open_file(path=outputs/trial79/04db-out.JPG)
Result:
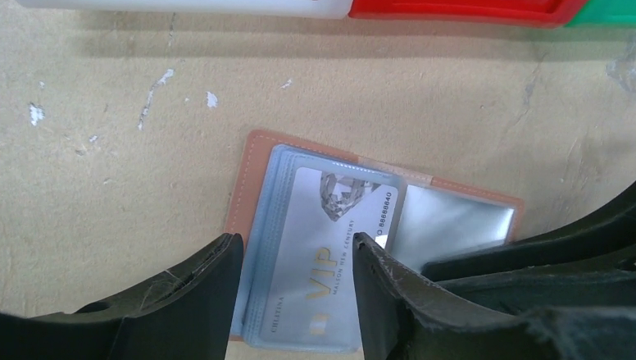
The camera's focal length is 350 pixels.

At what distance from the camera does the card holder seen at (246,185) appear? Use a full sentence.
The estimated depth of the card holder seen at (246,185) from the camera is 17 cm.
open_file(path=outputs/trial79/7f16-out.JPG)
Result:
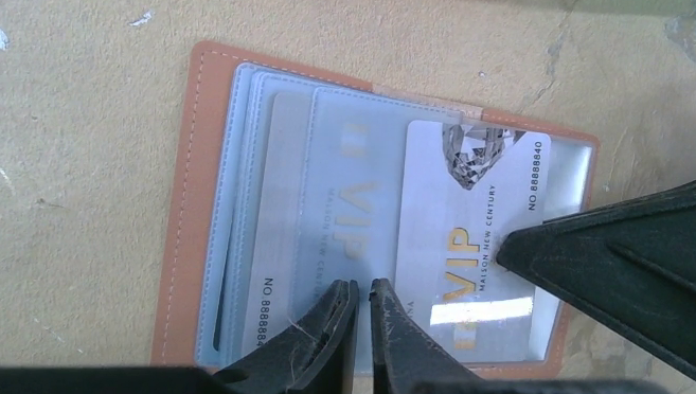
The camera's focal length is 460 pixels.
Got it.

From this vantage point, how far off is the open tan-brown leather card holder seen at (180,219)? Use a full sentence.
The depth of the open tan-brown leather card holder seen at (180,219) is 15 cm.
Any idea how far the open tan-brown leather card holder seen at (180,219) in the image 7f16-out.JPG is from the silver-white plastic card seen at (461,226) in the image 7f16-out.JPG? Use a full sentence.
As the crow flies, the open tan-brown leather card holder seen at (180,219) in the image 7f16-out.JPG to the silver-white plastic card seen at (461,226) in the image 7f16-out.JPG is 10 cm.
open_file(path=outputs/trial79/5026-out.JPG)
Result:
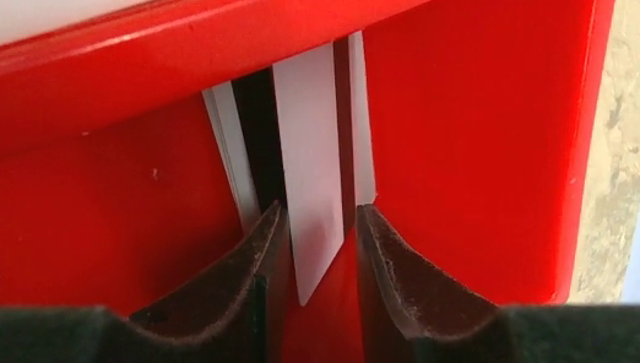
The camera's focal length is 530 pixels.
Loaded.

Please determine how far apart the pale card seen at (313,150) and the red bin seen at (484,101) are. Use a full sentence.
The vector from the pale card seen at (313,150) to the red bin seen at (484,101) has a length of 5 cm.
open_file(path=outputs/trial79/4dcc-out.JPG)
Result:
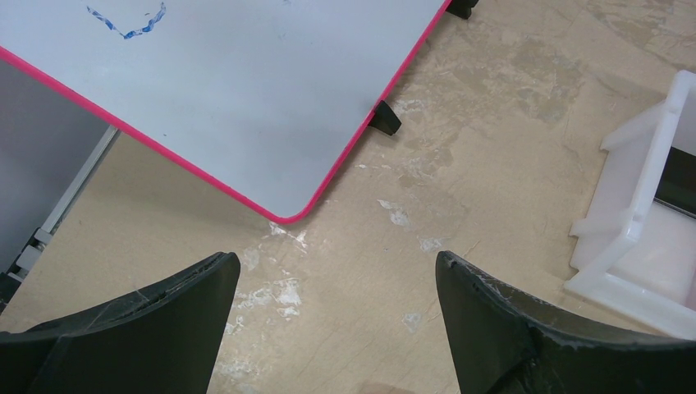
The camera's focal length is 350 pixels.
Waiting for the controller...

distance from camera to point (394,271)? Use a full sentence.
The photo places point (394,271) at a depth of 32 cm.
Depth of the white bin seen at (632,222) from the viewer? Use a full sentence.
Seen from the camera, the white bin seen at (632,222) lies at a depth of 24 cm.
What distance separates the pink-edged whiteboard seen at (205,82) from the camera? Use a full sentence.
The pink-edged whiteboard seen at (205,82) appears at a camera distance of 24 cm.
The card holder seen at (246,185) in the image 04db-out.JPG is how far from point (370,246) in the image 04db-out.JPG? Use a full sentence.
The segment joining point (370,246) in the image 04db-out.JPG and the card holder seen at (246,185) in the image 04db-out.JPG has a length of 8 cm.
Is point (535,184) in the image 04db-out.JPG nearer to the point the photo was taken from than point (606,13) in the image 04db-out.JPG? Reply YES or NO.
NO
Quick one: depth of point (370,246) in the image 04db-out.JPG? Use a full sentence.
The z-distance from the camera to point (370,246) in the image 04db-out.JPG is 12 cm.
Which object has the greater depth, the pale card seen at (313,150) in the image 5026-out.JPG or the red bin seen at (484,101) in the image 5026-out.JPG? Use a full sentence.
Given the pale card seen at (313,150) in the image 5026-out.JPG and the red bin seen at (484,101) in the image 5026-out.JPG, the farther one from the lens is the pale card.
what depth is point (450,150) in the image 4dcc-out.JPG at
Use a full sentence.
Point (450,150) in the image 4dcc-out.JPG is at a depth of 34 cm.
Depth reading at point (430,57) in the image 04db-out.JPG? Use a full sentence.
The camera is separated from point (430,57) in the image 04db-out.JPG by 19 cm.
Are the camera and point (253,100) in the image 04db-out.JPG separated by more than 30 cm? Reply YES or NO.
NO
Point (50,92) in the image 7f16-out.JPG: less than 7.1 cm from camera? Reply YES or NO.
NO
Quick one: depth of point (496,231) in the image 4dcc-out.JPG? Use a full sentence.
Point (496,231) in the image 4dcc-out.JPG appears at a camera distance of 32 cm.
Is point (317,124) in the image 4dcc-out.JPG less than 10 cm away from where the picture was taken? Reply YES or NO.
NO
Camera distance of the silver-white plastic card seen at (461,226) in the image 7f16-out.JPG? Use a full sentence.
Looking through the camera, the silver-white plastic card seen at (461,226) in the image 7f16-out.JPG is about 17 cm away.
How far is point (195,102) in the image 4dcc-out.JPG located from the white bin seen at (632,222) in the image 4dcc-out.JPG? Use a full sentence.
As the crow flies, point (195,102) in the image 4dcc-out.JPG to the white bin seen at (632,222) in the image 4dcc-out.JPG is 31 cm.
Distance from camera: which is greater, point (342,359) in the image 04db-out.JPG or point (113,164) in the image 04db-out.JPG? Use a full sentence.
Out of point (342,359) in the image 04db-out.JPG and point (113,164) in the image 04db-out.JPG, the one further from the camera is point (342,359) in the image 04db-out.JPG.
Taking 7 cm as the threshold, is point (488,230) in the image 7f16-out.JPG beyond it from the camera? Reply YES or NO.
YES
